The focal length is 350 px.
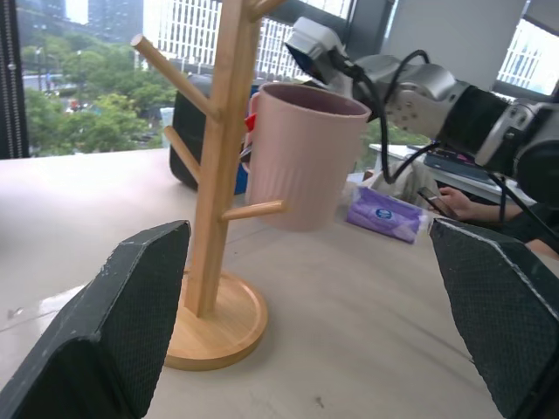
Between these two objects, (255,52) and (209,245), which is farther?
(209,245)

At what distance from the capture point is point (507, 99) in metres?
0.306

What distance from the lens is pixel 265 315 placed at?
0.318 metres

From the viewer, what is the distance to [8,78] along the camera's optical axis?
775 millimetres

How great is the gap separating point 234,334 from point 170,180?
1.285ft

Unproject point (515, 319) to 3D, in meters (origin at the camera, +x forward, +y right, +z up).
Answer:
(0.065, 0.045, -0.021)

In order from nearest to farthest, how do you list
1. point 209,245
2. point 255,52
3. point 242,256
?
point 255,52
point 209,245
point 242,256

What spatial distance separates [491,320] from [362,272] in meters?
0.381

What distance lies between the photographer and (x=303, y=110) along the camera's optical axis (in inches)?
9.02

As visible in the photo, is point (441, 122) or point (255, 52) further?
point (441, 122)

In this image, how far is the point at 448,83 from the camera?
322mm

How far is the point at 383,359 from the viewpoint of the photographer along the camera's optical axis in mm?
310

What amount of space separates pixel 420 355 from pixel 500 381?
11.33 inches

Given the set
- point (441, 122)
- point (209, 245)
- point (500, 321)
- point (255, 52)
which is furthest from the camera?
point (441, 122)

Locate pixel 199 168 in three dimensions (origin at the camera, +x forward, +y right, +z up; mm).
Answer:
(266, -62, 33)

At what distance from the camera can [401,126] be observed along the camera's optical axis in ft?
1.182

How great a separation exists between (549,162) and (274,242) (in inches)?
12.43

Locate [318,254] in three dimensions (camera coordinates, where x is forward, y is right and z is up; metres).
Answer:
(0.471, 0.052, -0.059)

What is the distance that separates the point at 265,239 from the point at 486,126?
29.4 centimetres

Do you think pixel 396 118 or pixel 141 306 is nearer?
pixel 141 306

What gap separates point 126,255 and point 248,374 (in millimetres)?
231

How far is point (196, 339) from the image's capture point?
0.906ft

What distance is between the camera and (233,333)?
0.290 metres
